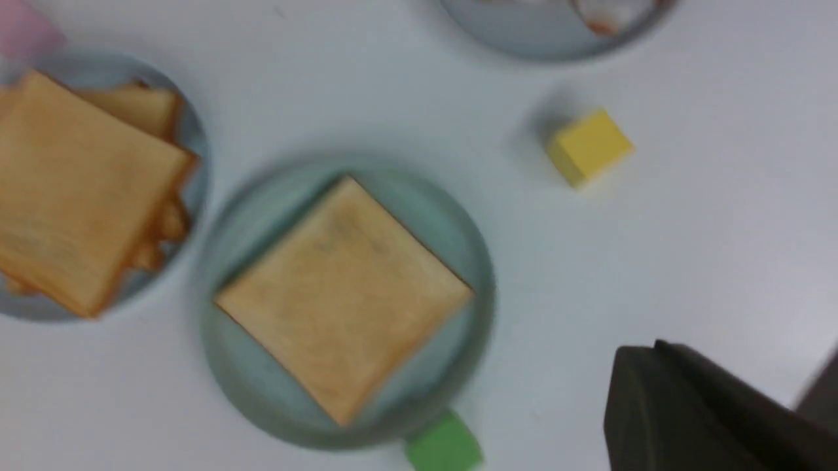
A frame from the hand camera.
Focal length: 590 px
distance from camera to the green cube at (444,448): 33.8 cm.
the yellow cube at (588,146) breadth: 4.4 cm.
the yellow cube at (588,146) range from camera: 35.6 cm.
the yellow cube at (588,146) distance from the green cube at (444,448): 19.7 cm.
